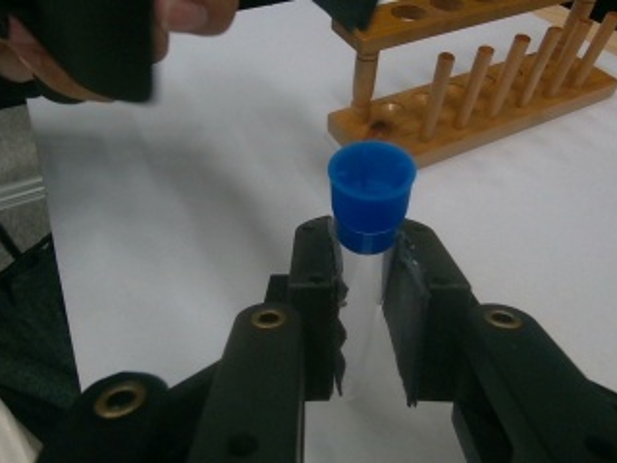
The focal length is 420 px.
<question>depth check: the blue-capped tube near (371, 207) vs the surface at (191, 83), which is farther</question>
<answer>The surface at (191, 83).</answer>
<question>Please compute the straight-line distance between the blue-capped tube near (371, 207) and the surface at (573, 134). Round it.</question>
<answer>Around 0.32 m.</answer>
<question>Quick one: depth of the surface at (62, 280)? Round it.</question>
<answer>Around 0.23 m.</answer>
<question>I'd like to know how much farther the surface at (342, 91) is than the surface at (97, 371) from where the camera is. Round it.</question>
<answer>Around 0.15 m.</answer>
<question>I want to know how far the surface at (139, 365) is from the camera. Round it.</question>
<answer>Around 0.20 m.</answer>
<question>Can you tell me whether the surface at (438, 201) or the surface at (573, 134) is closer to the camera?</question>
<answer>The surface at (438, 201).</answer>
<question>The surface at (97, 371) from the surface at (191, 83), distance? Round it.</question>
<answer>Around 0.25 m.</answer>
<question>Give the 3D distance separating the surface at (438, 201) and the surface at (139, 365). Round it.</question>
<answer>Around 0.20 m.</answer>
